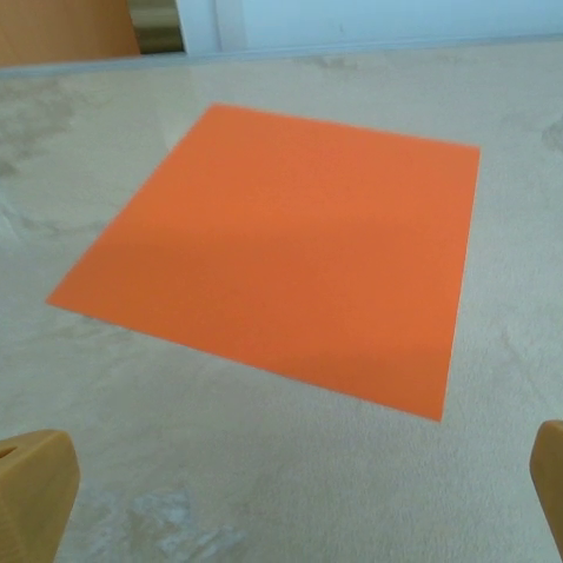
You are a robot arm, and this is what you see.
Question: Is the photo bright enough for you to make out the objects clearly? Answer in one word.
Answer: Yes

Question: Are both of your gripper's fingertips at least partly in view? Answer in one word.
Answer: Yes

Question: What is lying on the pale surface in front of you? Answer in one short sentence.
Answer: A flat orange sheet is lying on the pale surface.

Question: Width across the sheet @ [290, 245], please. Tell me briefly.
Answer: 196 mm, roughly.

